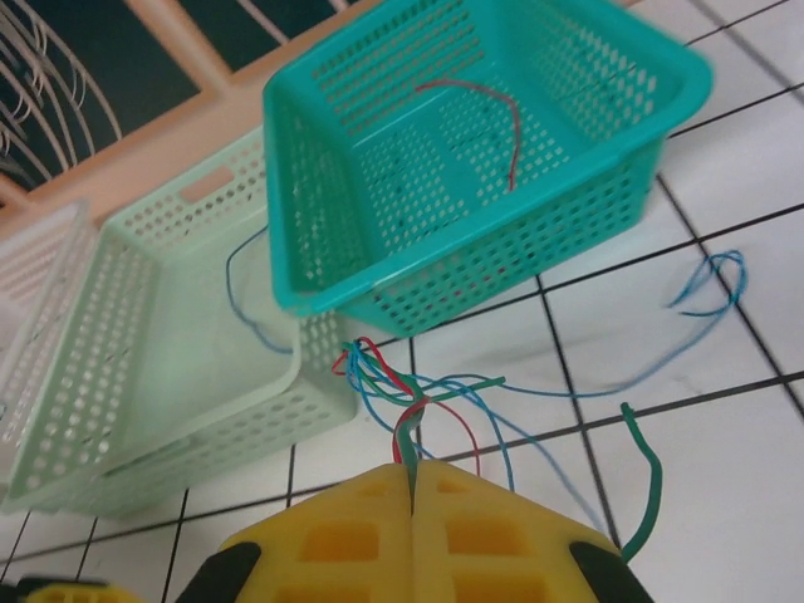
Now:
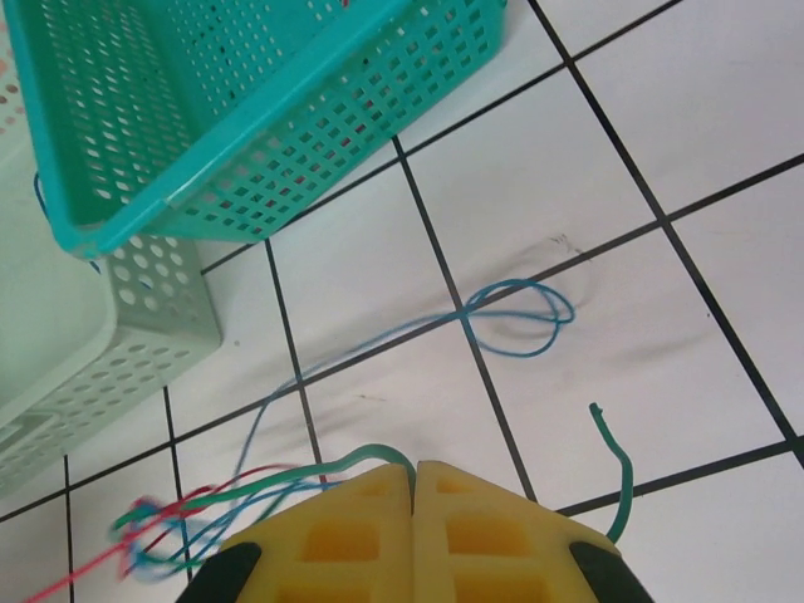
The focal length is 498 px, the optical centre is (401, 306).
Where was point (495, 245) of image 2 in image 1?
[619, 375]
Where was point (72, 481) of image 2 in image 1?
[187, 514]
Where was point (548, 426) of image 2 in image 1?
[659, 545]
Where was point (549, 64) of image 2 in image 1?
[679, 240]
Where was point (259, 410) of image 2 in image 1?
hidden
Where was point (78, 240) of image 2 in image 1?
[296, 300]
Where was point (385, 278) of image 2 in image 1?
[513, 386]
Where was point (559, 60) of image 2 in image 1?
[688, 238]
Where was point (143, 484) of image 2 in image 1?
hidden
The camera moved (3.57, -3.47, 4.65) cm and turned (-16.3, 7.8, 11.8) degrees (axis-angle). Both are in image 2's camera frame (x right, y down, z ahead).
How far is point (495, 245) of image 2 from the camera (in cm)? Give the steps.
In image 1: (619, 375)
Lens distortion: small
Without the rotation = (619, 375) rotated by (16.3, -7.8, -11.8) degrees = (539, 195)
Shift in y = 195 - 245 = -50 px
Pixels from centre = 195 - 306 = -111 px
Depth = (focal length × move down - pixels from centre × move ahead) / shift = (498 × (-3.47) - (-111) × 4.65) / (-50) = (-1728.06 - (-516.15)) / (-50) = -1211.91 / (-50) = 24.2 cm
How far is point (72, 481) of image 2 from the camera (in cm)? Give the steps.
In image 1: (187, 514)
Lens distortion: small
Without the rotation = (187, 514) rotated by (16.3, -7.8, -11.8) degrees = (157, 414)
Shift in x = 157 - 72 = 85 px
Pixels from centre = 157 - 401 = -244 px
Depth = (focal length × move right - pixels from centre × move ahead) / shift = (498 × 3.57 - (-244) × 4.65) / 85 = (1777.86 - (-1134.6)) / 85 = 2912.46 / 85 = 34.3 cm
